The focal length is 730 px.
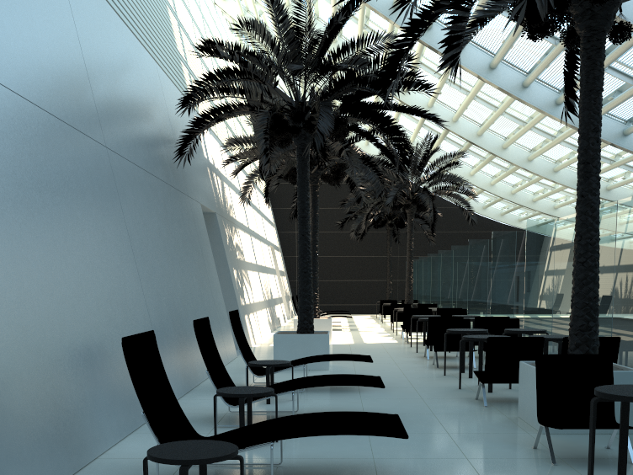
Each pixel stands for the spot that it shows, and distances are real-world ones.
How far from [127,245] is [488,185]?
2457 cm

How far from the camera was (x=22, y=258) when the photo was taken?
5963mm

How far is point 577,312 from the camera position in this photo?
25.5ft

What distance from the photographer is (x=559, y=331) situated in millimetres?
12445

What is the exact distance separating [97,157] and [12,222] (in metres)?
3.06

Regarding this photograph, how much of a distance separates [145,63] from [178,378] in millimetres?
6136

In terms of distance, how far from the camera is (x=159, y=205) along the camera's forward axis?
11648 millimetres

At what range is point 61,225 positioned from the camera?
709 centimetres

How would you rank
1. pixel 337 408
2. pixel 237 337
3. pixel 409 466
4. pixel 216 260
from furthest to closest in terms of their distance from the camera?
1. pixel 216 260
2. pixel 237 337
3. pixel 337 408
4. pixel 409 466

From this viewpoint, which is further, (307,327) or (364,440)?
(307,327)

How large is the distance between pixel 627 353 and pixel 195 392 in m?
5.90

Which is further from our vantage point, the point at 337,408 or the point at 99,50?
the point at 99,50

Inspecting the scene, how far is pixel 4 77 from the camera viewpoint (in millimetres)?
6730

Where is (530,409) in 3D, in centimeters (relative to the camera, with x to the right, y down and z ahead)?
(231, 183, 767)

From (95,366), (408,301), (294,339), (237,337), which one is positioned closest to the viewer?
(95,366)

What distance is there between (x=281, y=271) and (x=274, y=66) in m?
20.8

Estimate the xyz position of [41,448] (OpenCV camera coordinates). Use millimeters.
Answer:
(-2043, 1548, 5291)

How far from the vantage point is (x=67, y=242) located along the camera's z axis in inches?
280

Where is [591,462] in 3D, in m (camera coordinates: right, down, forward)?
(1.95, 1.57, 4.97)

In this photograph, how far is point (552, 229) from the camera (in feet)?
42.6

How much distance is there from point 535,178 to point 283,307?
11102 mm

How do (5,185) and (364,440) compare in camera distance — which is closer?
(5,185)

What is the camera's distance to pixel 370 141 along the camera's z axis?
1479 centimetres
